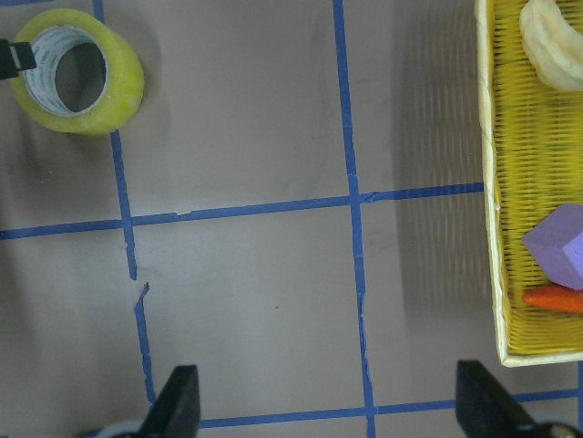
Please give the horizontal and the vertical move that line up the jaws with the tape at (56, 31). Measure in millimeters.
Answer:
236 millimetres left, 209 millimetres up
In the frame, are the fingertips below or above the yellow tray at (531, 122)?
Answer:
below
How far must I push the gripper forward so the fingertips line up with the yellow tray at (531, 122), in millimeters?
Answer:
approximately 281 millimetres
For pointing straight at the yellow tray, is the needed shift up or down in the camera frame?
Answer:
up
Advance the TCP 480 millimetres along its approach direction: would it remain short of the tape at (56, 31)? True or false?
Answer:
false
